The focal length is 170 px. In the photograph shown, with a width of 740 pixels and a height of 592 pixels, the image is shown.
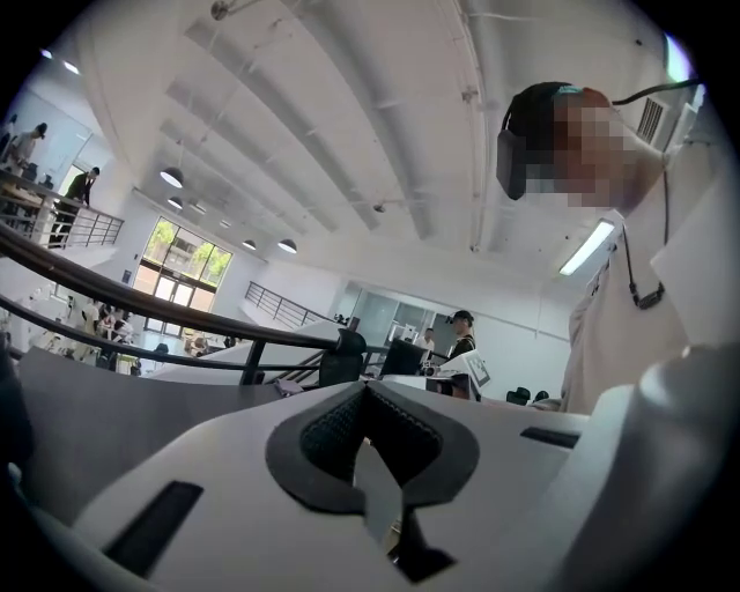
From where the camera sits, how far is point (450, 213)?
2877mm

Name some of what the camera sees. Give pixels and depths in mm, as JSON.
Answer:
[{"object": "high white ceiling", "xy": [347, 139], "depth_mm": 2257}]

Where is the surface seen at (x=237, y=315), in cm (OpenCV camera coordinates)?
(-512.8, 73.9, 599.7)

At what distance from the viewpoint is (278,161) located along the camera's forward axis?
3051 millimetres

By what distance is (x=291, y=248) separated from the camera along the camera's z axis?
13.462ft

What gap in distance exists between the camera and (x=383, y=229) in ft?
14.385

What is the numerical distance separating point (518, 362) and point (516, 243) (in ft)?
7.077

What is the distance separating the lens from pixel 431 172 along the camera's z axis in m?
2.278

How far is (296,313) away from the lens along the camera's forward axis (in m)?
5.051

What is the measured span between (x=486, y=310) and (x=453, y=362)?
3.378 metres

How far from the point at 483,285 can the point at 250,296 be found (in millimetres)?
7651

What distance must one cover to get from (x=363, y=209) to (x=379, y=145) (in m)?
1.978

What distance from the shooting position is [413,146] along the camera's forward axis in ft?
6.451

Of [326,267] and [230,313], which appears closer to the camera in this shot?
[326,267]

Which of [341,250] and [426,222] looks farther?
[341,250]

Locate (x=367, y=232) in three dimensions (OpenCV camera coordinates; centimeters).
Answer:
(0.5, -177.7, 470.5)

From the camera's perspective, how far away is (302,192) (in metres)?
3.993

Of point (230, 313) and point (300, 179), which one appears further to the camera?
point (230, 313)
